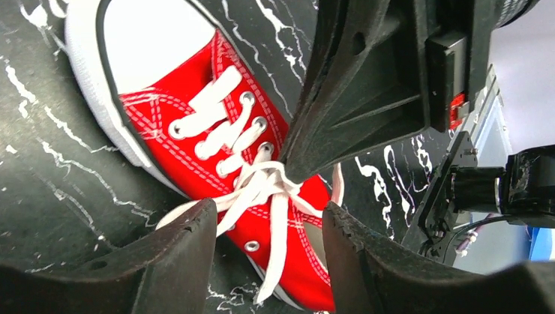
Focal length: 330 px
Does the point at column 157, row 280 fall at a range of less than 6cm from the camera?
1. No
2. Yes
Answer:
1. No
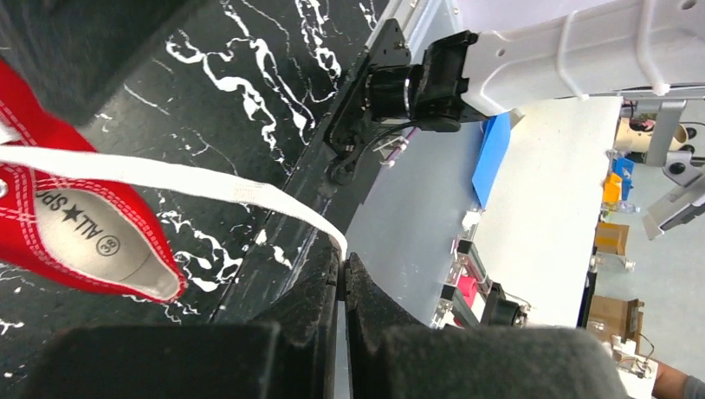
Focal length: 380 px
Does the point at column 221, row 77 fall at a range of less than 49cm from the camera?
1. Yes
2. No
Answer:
1. Yes
